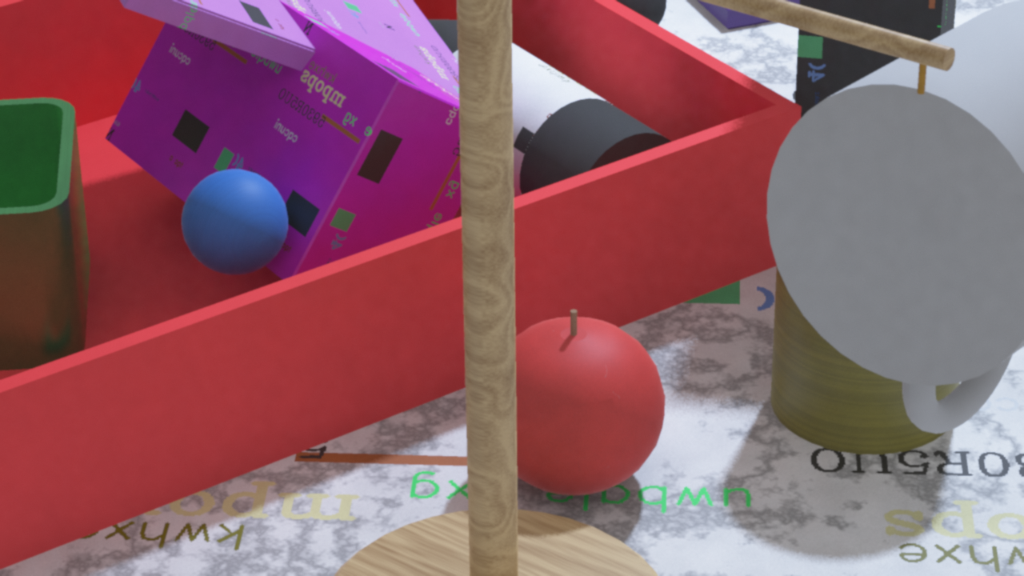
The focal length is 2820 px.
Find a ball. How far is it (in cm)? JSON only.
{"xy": [234, 222], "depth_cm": 111.8}
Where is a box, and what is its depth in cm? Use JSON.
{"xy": [302, 134], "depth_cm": 115.9}
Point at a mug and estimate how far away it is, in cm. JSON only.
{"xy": [914, 219], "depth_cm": 80.4}
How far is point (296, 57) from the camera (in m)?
1.165
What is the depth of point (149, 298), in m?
1.204
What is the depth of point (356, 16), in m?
1.235
